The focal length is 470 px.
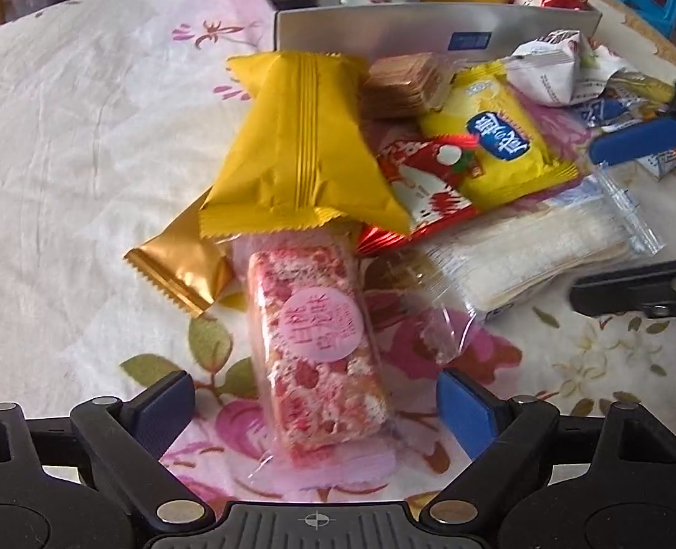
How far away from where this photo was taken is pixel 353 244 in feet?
0.57

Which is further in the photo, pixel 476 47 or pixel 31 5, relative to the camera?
pixel 31 5

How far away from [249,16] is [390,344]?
0.23m

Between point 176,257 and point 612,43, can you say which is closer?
point 176,257

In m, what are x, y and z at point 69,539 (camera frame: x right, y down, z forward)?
(-0.034, 0.035, 0.046)

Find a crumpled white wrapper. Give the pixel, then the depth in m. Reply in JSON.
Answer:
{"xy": [553, 66], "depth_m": 0.225}

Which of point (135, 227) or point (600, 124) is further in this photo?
point (600, 124)

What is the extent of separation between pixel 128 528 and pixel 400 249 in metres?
0.16

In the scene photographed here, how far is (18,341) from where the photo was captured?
0.16m

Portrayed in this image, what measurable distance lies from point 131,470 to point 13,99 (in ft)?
0.95

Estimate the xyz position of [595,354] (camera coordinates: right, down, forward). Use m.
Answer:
(0.111, 0.035, 0.177)

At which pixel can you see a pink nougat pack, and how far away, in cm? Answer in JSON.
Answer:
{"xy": [315, 343], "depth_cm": 14.8}

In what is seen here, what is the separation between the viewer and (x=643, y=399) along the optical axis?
0.545 feet

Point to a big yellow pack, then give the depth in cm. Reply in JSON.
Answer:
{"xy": [303, 143], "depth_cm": 16.1}

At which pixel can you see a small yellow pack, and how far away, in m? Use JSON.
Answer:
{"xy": [496, 138], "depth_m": 0.206}

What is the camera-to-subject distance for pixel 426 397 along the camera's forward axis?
16.4cm

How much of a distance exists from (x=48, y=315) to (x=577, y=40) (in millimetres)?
306

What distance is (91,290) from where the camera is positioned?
0.18 m

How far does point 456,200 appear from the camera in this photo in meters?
0.18

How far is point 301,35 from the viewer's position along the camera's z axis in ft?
0.73

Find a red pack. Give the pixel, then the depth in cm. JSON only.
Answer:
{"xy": [428, 194], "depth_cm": 18.1}

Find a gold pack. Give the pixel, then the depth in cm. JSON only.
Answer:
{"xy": [181, 260], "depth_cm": 17.8}

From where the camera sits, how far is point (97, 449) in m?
0.07
